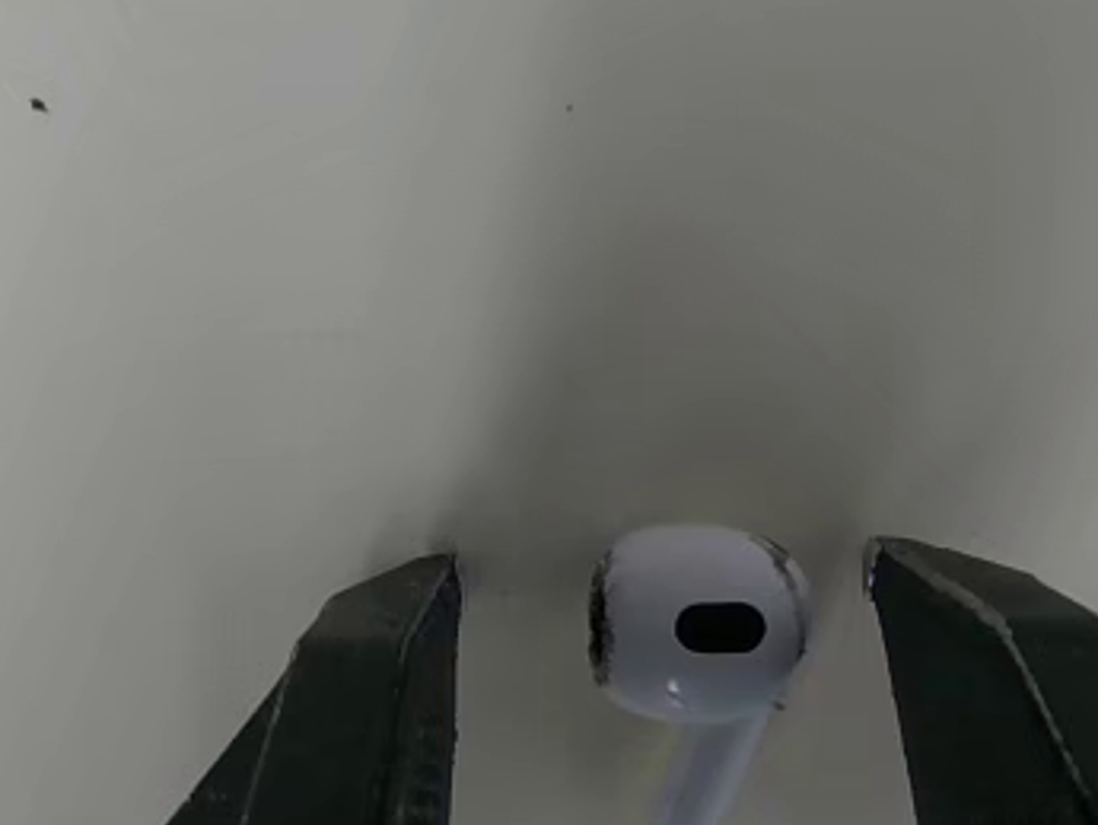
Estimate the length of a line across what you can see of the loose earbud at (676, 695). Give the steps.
Actual size ≈ 1.3 cm
Endpoints: (609, 695), (784, 695)
Size in pixels = 784 - 609 = 175 px
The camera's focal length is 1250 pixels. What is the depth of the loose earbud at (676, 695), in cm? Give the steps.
Distance = focal length * actual size / size in pixels = 1250 * 1.3 / 175 = 9.3 cm
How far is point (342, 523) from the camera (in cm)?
9.8
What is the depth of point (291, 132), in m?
0.085
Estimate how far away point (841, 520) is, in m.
0.099
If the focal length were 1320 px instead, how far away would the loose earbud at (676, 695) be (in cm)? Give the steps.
Distance = focal length * actual size / size in pixels = 1320 * 1.3 / 175 = 9.8 cm
